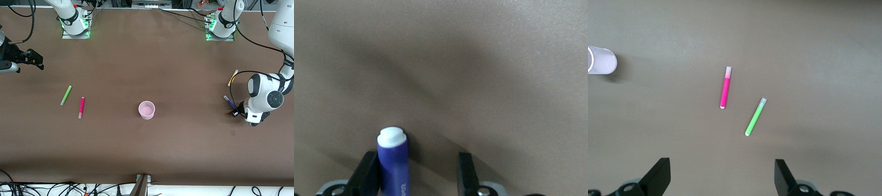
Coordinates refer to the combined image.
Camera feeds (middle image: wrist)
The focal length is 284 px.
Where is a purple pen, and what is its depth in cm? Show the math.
Pixel: (394, 176)
Edge pixels: (382, 181), (408, 179)
Size in pixels = √((408 − 382)² + (181 − 179)²) = 26 px
True size ≈ 1.3 cm
Distance = focal length × true size ÷ size in pixels = 284 × 1.3 ÷ 26 = 14.2 cm
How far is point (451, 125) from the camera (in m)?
0.148
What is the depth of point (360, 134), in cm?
15.4
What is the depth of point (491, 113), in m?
0.145
